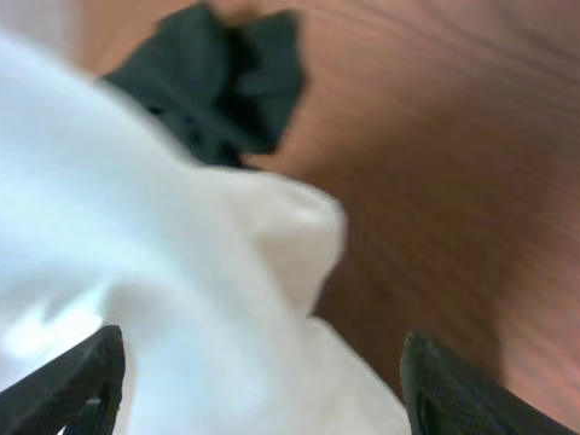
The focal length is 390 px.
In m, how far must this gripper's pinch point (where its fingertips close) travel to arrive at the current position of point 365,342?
0.21

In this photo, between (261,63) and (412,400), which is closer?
(412,400)

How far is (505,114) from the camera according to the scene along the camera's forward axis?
0.963 feet

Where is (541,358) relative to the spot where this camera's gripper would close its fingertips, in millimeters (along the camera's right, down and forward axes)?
(152, 47, 141)

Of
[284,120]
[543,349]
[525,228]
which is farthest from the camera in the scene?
[284,120]

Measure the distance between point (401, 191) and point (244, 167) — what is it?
0.17m

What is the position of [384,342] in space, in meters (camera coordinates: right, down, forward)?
(0.066, 0.088, 0.282)

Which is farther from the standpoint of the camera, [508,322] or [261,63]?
[261,63]

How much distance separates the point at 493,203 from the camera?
0.910ft

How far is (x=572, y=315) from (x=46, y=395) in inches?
10.57

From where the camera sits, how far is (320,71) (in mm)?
402

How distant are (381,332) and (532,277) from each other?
102 mm

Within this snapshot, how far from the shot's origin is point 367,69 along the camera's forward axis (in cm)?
37.2

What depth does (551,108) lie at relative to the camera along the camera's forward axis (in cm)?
28.0

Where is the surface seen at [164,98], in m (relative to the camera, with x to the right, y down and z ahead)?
(-0.140, -0.133, 0.427)

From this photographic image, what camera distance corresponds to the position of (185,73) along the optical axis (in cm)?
42.0

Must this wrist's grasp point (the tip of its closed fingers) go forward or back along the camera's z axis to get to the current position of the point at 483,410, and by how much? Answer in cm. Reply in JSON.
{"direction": "back", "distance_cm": 3.1}

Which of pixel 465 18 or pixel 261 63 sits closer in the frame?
pixel 465 18

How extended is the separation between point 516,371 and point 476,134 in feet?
0.54

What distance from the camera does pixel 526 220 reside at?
264 mm

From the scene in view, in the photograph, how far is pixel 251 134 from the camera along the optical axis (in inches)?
15.69

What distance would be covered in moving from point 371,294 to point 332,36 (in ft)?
0.89

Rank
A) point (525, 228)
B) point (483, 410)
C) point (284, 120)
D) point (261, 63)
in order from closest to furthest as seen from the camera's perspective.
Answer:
point (483, 410) → point (525, 228) → point (284, 120) → point (261, 63)

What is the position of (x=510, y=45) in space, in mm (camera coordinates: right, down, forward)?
(169, -132, 310)

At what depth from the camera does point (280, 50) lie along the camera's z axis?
432mm

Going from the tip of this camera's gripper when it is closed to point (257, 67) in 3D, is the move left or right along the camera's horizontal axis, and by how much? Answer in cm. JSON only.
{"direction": "left", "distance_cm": 2.9}

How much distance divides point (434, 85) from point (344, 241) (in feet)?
0.49
